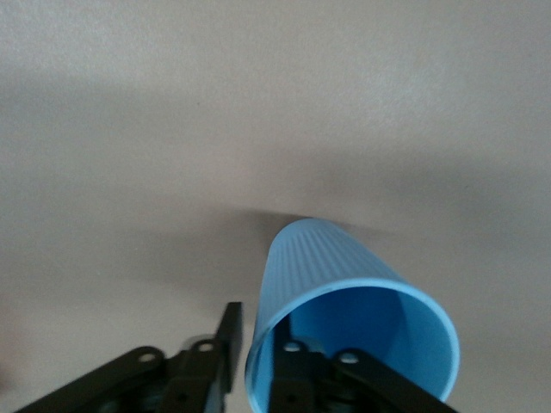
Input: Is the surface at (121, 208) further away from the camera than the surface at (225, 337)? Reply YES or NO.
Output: YES
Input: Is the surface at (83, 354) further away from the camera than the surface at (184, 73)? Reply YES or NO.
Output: YES
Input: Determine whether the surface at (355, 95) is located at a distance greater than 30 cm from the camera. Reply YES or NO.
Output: NO
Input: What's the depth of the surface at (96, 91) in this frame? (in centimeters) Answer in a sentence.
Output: As far as I can tell, the surface at (96, 91) is 18.1 cm from the camera.
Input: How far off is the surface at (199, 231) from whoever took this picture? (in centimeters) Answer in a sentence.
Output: Measured from the camera, the surface at (199, 231) is 20.8 cm away.
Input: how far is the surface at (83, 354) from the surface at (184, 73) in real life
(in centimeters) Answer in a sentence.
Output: A straight line from the surface at (184, 73) to the surface at (83, 354) would be 20.0 cm long.
